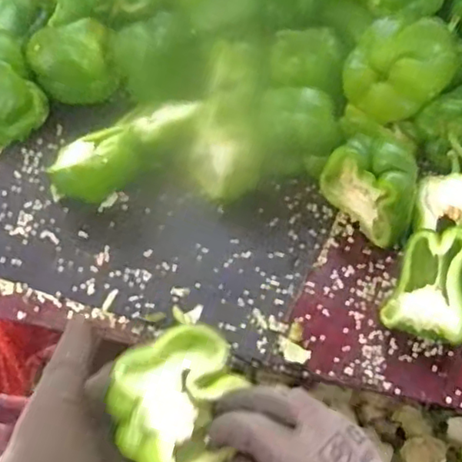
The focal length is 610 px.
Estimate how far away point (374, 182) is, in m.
0.580
